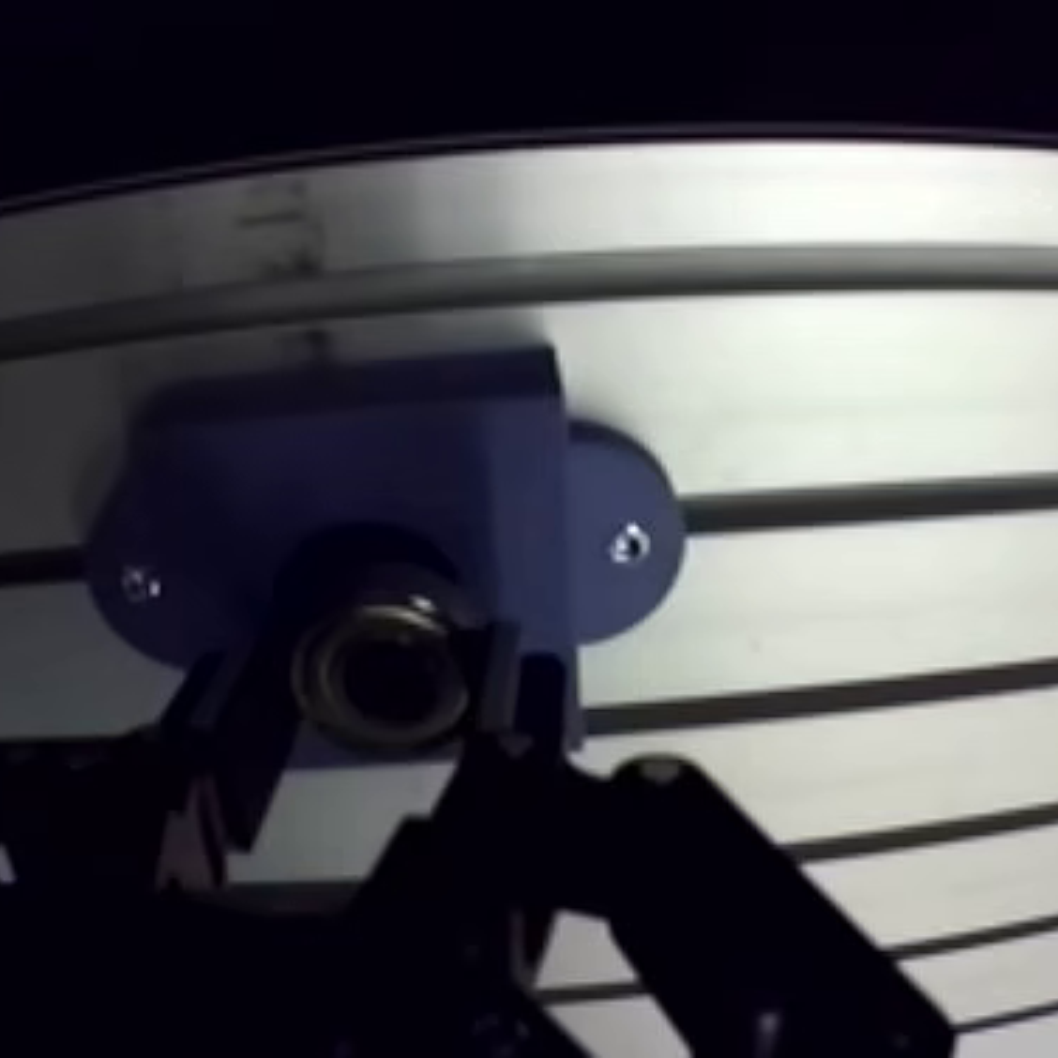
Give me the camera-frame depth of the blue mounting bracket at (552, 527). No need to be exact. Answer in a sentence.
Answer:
From the look of it, the blue mounting bracket at (552, 527) is 0.18 m from the camera.
